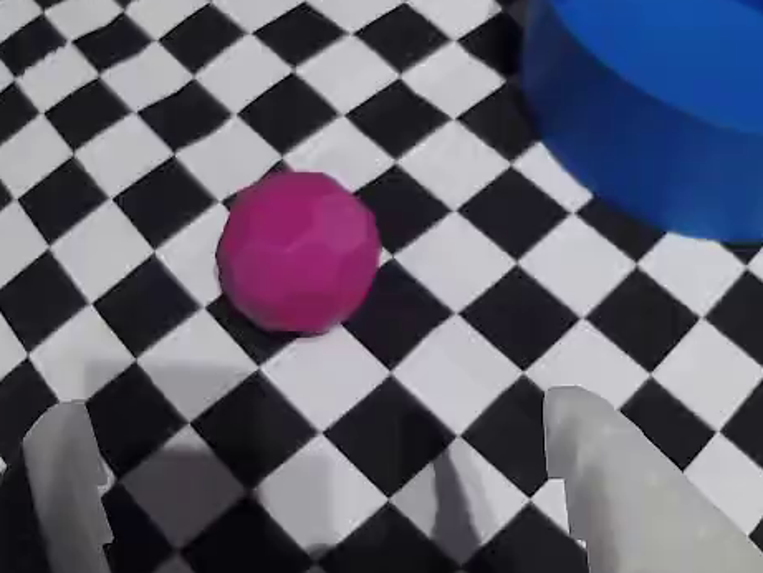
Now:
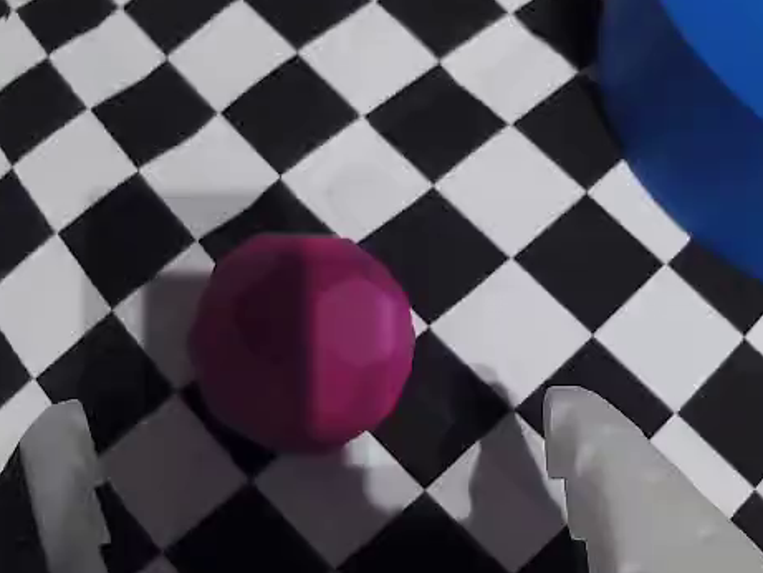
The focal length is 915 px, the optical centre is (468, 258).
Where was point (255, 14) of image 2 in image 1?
[261, 44]
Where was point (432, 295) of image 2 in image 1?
[395, 236]
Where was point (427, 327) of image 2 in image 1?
[392, 256]
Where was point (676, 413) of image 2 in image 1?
[583, 318]
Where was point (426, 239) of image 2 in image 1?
[390, 199]
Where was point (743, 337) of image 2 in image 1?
[636, 263]
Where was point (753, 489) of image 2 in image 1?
[649, 375]
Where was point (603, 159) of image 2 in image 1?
[524, 142]
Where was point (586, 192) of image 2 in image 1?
[511, 165]
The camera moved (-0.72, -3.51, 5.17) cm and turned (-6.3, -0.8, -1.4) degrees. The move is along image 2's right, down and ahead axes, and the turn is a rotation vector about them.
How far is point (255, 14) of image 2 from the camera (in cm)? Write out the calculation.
Same point in image 1: (261, 44)
Lens distortion: too large to triangulate
Estimated depth ≈ 18.0 cm
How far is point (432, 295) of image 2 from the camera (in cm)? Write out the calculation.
Same point in image 1: (395, 236)
Lens distortion: small
With the camera's turn undone = (395, 236) rotated by (6.3, 0.8, 1.4) degrees = (409, 133)
Shift in y = 133 − 295 = -162 px
Pixels from centre = 133 − 258 = -125 px
Depth = (focal length × move down − pixels from centre × move ahead) / shift = (915 × (-3.51) − (-125) × 5.17) / (-162) = (-3211.65 − (-646.25)) / (-162) = -2565.4 / (-162) = 15.8 cm
